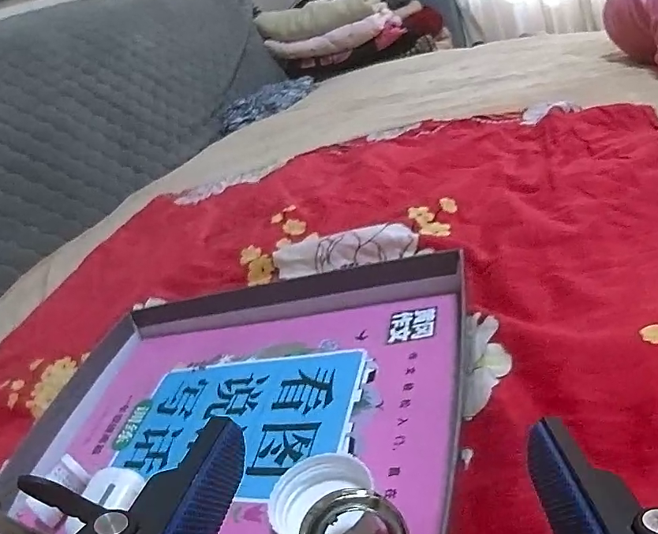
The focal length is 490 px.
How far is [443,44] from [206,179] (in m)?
1.74

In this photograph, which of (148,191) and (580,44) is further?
(580,44)

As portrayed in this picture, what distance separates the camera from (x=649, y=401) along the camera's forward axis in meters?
0.19

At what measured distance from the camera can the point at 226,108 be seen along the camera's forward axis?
154.1cm

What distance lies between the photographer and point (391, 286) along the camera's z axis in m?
0.34

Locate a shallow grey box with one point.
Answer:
(450, 386)

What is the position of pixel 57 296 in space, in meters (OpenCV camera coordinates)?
(-0.389, 0.037, 0.617)

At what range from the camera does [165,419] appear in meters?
0.31

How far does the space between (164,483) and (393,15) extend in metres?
2.07

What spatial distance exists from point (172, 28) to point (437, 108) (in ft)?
3.34

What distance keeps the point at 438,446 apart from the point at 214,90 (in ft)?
4.97

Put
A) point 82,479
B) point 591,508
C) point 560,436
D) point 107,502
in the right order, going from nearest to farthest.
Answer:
1. point 591,508
2. point 560,436
3. point 107,502
4. point 82,479

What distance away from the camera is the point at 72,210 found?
976 millimetres

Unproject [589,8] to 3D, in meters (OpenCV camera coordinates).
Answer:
(1.360, -1.448, 2.104)

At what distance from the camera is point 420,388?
0.838 ft

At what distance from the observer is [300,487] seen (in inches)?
8.20

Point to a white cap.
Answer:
(320, 493)

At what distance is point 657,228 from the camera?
0.31 meters

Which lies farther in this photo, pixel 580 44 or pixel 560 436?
pixel 580 44
